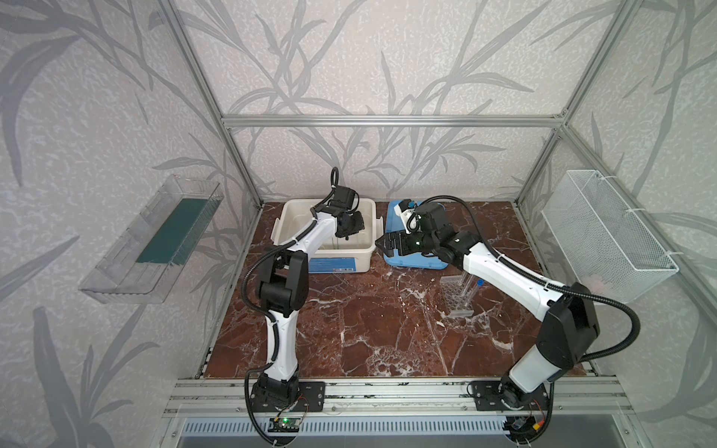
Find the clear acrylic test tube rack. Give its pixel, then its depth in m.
(452, 287), 0.940 m
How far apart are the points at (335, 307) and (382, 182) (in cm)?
57.2
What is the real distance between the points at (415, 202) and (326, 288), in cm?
46.2
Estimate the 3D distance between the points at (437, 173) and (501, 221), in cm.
34.3
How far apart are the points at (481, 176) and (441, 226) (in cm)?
67.4
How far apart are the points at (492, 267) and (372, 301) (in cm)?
50.1
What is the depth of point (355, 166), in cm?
114.4
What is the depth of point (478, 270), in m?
0.565
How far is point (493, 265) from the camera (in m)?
0.536
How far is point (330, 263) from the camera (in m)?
0.936
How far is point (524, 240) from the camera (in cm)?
111.2
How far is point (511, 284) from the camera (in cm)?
50.7
